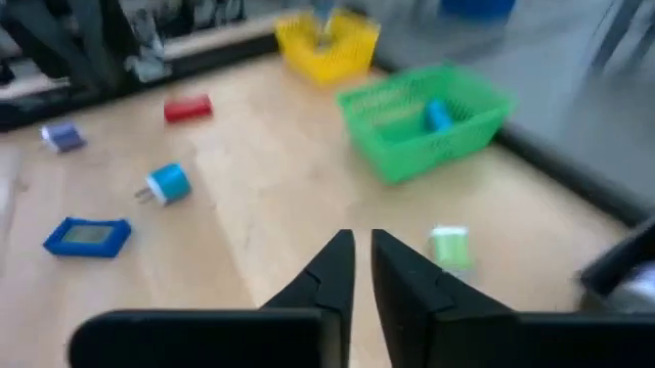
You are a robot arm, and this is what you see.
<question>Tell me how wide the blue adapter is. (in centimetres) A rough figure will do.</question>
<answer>approximately 3 cm</answer>
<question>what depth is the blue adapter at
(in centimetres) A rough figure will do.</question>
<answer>approximately 33 cm</answer>
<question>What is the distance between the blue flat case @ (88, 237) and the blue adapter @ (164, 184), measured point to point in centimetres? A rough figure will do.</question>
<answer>approximately 8 cm</answer>
